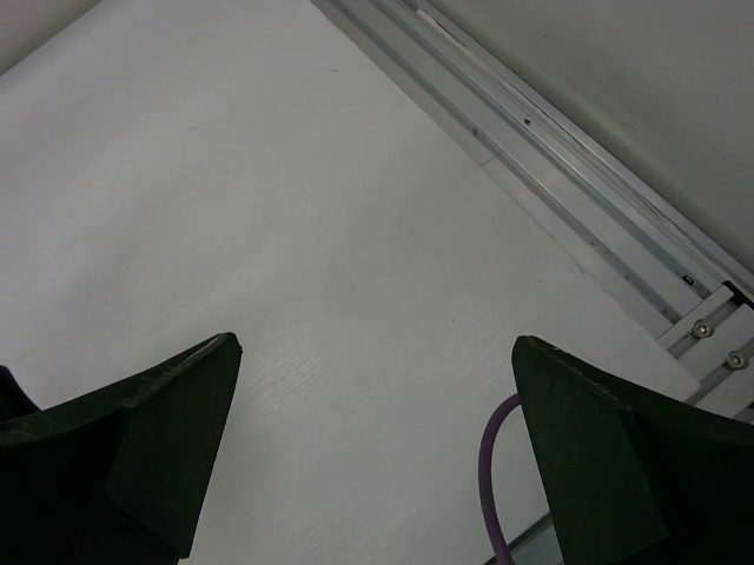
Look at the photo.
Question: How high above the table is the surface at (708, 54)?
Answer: Its height is 79mm.

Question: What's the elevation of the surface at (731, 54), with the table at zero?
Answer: It's 88mm up.

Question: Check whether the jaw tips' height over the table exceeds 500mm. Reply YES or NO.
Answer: NO

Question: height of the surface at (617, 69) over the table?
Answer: It's 27mm up.

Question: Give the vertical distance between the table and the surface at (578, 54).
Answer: It's 17mm up.

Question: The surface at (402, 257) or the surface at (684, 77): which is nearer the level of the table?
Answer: The surface at (402, 257) is lower.

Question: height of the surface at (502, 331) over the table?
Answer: Its height is 0mm.

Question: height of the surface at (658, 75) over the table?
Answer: It's 44mm up.

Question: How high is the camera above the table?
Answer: The camera is at 352mm.

